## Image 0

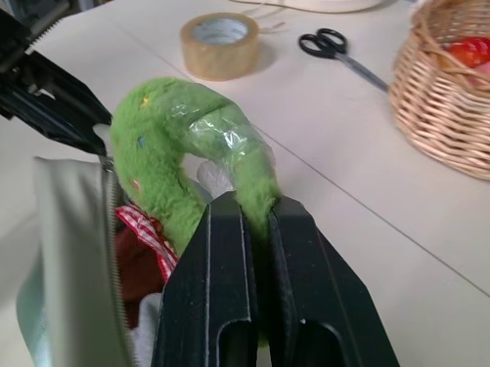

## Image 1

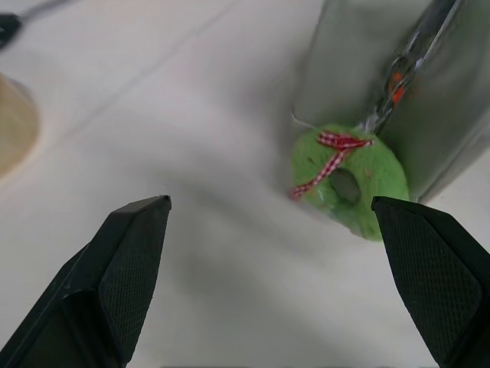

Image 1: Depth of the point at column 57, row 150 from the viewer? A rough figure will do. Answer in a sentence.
From where the picture was taken, the point at column 57, row 150 is about 26cm away.

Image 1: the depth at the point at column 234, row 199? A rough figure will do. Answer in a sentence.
The depth of the point at column 234, row 199 is 22cm.

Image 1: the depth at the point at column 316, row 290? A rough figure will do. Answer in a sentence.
Seen from the camera, the point at column 316, row 290 lies at a depth of 18cm.

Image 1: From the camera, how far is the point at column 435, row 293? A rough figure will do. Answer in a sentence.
The distance between the lens and the point at column 435, row 293 is 7cm.

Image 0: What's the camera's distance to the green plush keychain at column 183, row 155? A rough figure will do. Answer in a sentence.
The green plush keychain at column 183, row 155 lies at roughly 11cm from the camera.

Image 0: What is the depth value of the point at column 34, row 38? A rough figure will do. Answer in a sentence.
The depth at the point at column 34, row 38 is 21cm.

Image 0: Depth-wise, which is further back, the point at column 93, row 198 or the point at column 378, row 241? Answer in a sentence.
From the camera's viewpoint, the farther of the point at column 93, row 198 and the point at column 378, row 241 is the point at column 378, row 241.

